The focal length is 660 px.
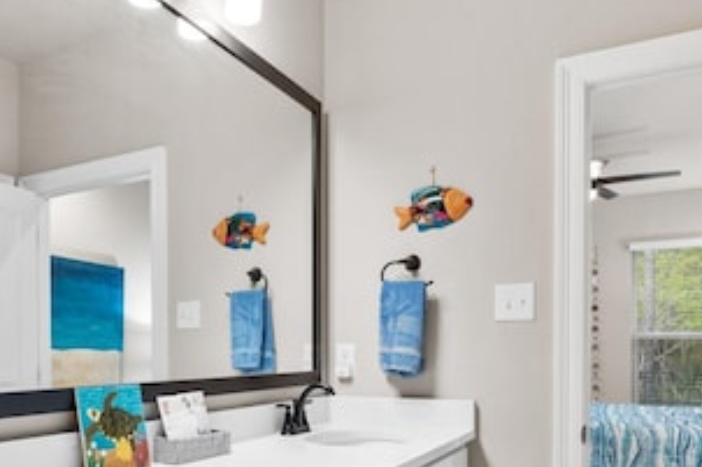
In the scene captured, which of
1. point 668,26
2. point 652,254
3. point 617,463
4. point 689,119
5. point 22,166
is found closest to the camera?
point 22,166

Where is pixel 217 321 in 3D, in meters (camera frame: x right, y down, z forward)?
(-0.40, 0.26, 1.89)

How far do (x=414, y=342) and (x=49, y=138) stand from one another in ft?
4.27

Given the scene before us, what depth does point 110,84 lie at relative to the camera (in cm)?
156

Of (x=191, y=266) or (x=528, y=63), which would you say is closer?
(x=191, y=266)

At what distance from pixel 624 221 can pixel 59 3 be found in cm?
605

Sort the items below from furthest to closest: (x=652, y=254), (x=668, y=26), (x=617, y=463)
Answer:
(x=652, y=254), (x=617, y=463), (x=668, y=26)

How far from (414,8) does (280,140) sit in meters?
0.67

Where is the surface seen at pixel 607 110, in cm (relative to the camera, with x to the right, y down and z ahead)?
(150, -70, 431)

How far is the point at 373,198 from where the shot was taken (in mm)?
2408

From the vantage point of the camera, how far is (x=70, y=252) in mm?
1381

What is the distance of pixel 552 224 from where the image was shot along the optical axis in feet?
6.99

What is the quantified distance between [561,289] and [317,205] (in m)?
0.88

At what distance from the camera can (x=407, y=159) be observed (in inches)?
93.5

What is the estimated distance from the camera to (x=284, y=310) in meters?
2.19

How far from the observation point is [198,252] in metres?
1.84

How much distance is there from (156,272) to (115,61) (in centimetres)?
52

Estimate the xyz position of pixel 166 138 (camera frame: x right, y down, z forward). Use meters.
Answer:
(-0.49, -0.24, 1.74)

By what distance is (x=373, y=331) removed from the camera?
2339mm

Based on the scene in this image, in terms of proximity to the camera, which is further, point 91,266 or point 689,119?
point 689,119

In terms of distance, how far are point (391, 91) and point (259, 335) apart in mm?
999

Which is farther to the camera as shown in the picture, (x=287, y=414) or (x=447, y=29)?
(x=447, y=29)

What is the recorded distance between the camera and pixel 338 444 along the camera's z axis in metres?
2.01
